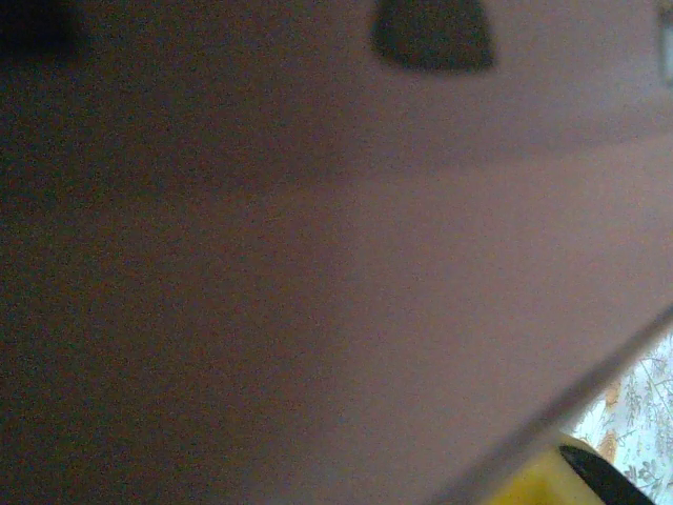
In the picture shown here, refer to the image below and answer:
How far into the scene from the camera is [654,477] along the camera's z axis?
0.302 m

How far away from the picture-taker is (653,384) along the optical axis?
0.285m

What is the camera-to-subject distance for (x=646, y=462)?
28.9cm

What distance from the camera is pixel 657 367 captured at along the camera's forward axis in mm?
287
